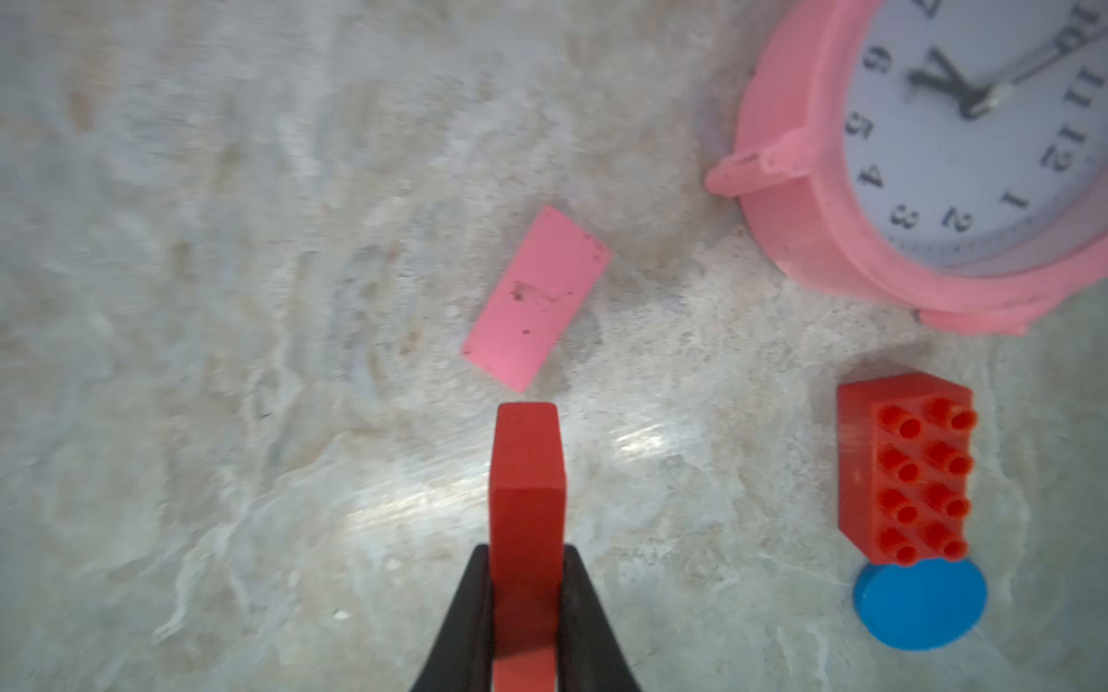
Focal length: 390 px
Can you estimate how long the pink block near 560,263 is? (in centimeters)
About 6.0 centimeters
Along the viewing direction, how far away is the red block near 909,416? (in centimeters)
About 13.6 centimeters
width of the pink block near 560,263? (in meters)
About 0.029 meters
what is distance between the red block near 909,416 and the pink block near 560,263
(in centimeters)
About 13.3 centimeters
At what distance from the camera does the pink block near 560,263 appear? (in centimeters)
About 14.0 centimeters
